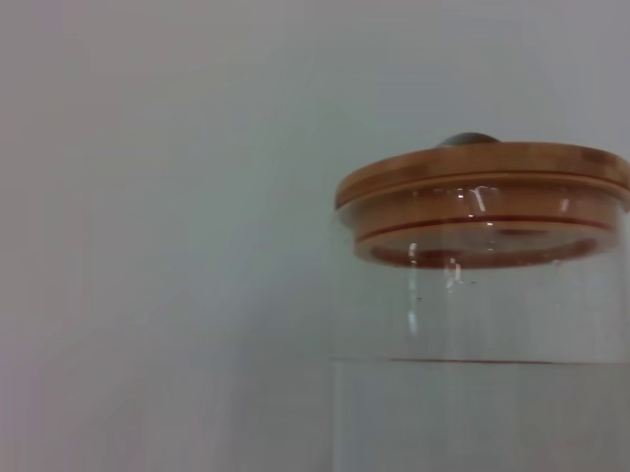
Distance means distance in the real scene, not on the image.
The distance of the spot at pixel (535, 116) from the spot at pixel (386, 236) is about 24.4 cm.
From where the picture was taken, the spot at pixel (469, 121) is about 45.3 cm away.
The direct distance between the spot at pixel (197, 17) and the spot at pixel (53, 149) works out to 14.3 cm.
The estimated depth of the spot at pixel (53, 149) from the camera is 41.3 cm.
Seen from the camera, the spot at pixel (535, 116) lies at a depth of 46.1 cm.
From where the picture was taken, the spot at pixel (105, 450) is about 37.6 cm away.
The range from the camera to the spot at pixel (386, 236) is 28.1 cm.
